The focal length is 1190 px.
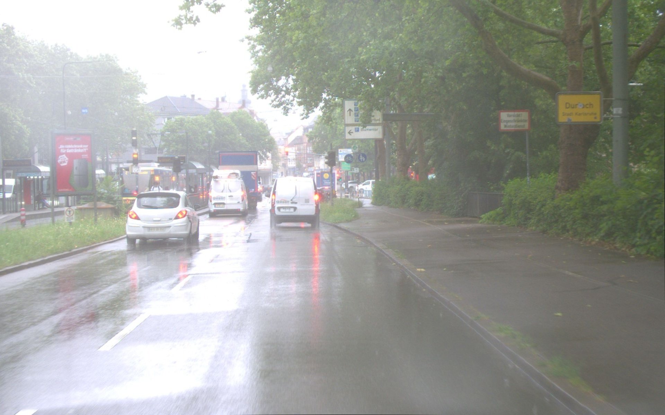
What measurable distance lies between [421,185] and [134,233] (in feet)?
114

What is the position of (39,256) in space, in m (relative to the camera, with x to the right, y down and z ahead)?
(-5.81, 1.05, 23.67)

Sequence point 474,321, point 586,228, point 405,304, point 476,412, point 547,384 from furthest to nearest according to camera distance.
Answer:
point 405,304
point 586,228
point 474,321
point 547,384
point 476,412

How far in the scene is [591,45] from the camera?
31.1 m

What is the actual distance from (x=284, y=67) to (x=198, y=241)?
4685cm

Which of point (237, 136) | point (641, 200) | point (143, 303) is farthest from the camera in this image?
point (237, 136)

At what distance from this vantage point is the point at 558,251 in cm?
2466

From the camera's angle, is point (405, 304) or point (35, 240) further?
point (405, 304)

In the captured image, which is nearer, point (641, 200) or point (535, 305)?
point (535, 305)

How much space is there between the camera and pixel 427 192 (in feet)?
198

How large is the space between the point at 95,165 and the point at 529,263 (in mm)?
18571

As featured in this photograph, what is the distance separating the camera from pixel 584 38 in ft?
102

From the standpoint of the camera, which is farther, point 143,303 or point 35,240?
point 143,303

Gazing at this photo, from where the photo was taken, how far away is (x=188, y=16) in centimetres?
3025

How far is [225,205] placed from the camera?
61.7 metres

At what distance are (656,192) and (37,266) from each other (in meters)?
11.4

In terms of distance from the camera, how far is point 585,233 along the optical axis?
27.7 metres

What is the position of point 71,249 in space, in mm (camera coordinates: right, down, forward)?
(-5725, 1017, 26221)

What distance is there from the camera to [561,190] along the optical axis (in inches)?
1246

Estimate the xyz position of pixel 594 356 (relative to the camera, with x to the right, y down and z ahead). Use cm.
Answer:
(219, 126, 982)

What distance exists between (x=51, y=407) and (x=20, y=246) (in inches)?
654

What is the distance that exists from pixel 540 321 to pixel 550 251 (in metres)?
12.5

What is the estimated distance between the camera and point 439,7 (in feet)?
118
